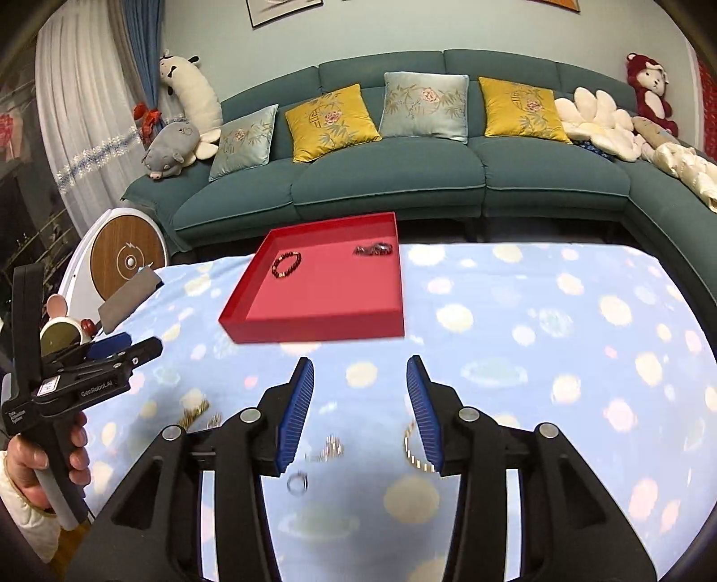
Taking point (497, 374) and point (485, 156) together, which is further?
point (485, 156)

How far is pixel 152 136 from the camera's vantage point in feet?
3.936

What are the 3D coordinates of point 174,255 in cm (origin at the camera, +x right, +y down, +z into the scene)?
(-118.9, -22.3, 148.2)

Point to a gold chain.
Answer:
(414, 452)

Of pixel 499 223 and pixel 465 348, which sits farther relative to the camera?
pixel 499 223

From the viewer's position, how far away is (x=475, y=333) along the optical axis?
30.4 cm

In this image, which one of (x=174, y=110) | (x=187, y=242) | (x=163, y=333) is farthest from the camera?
(x=174, y=110)

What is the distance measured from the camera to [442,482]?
189mm

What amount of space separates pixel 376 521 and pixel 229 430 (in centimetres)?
19.5

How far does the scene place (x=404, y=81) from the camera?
3.394ft

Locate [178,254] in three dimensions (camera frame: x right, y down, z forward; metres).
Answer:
(-1.137, -0.224, 1.467)

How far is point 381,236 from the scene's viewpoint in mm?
499

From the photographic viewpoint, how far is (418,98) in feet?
3.340

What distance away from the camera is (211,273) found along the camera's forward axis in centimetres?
50.8

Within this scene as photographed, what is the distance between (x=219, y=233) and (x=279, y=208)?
1.276 ft

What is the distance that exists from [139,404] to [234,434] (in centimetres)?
40.2

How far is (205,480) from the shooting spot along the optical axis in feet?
0.695

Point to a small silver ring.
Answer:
(297, 483)

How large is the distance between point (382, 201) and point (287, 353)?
0.722 m
